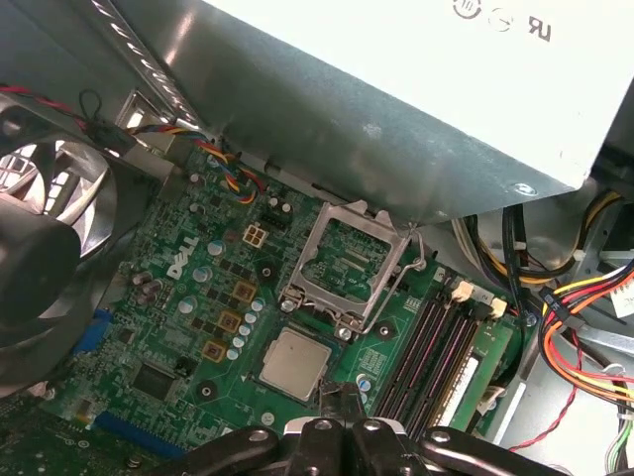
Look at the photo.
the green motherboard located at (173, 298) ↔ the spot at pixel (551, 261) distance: 23.1 centimeters
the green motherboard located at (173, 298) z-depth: 22.3 centimeters
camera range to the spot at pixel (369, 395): 22.6 centimeters
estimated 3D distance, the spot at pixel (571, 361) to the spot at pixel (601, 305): 4.2 centimeters
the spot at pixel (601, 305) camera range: 23.6 centimeters
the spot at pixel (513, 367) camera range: 21.7 centimeters
